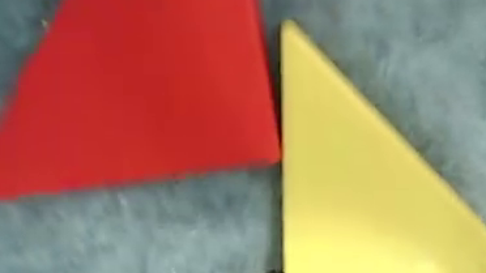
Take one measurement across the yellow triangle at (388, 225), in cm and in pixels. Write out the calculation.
Physical span ≈ 4.4 cm
Endpoints: (283, 227), (484, 225)
Span in the image = √((484 − 283)² + (227 − 225)²) = 201 px
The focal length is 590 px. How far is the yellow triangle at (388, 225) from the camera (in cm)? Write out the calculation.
Distance from the camera = focal length × physical span ÷ span in the image = 590 × 4.4 ÷ 201 = 12.9 cm
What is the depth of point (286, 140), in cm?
12.1
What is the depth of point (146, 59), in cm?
11.5
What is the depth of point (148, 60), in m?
0.12
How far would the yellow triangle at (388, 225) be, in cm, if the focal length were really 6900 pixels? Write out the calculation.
Distance from the camera = focal length × physical span ÷ span in the image = 6900 × 4.4 ÷ 201 = 151.0 cm
